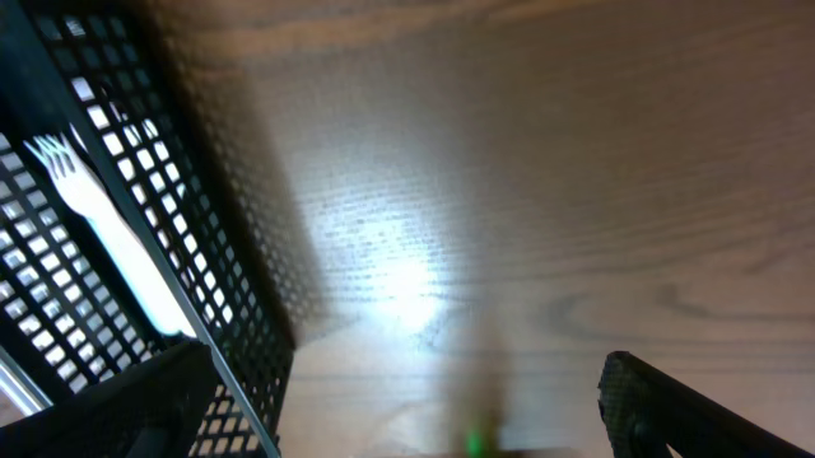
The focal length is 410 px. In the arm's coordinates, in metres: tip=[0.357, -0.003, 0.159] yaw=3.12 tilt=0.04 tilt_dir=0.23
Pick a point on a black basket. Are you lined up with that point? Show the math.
Black basket: pixel (85, 61)
Spot straight below the gripper: (416, 164)
Error right in the image ≈ -0.143 m
Error up in the image ≈ 0.062 m
Image right, in the arm's axes = (cos(yaw), sin(yaw)) = (cos(3.12), sin(3.12)) = (-1.000, 0.022)
Image up, in the arm's axes = (-sin(yaw), cos(yaw)) = (-0.022, -1.000)
Move = error right · image right + error up · image up = -0.143 · (-1.000, 0.022) + 0.062 · (-0.022, -1.000) = (0.142, -0.065) m
Target = tip + move = (0.357, -0.003) + (0.142, -0.065) = (0.499, -0.068) m
Length of the move = √(0.142² + (-0.065)²) = 0.156 m
Lined up (within 0.02 m)? 0.156 ≥ 0.02, so no
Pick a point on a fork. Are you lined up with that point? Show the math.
Fork: pixel (74, 180)
Spot straight below the gripper: (416, 164)
Error right in the image ≈ -0.210 m
Error up in the image ≈ -0.009 m
Image right, in the arm's axes = (cos(yaw), sin(yaw)) = (cos(3.12), sin(3.12)) = (-1.000, 0.022)
Image up, in the arm's axes = (-sin(yaw), cos(yaw)) = (-0.022, -1.000)
Move = error right · image right + error up · image up = -0.210 · (-1.000, 0.022) + (-0.009) · (-0.022, -1.000) = (0.210, 0.004) m
Target = tip + move = (0.357, -0.003) + (0.210, 0.004) = (0.567, 0.001) m
Length of the move = √(0.210² + 0.004²) = 0.210 m
Lined up (within 0.02 m)? 0.210 ≥ 0.02, so no
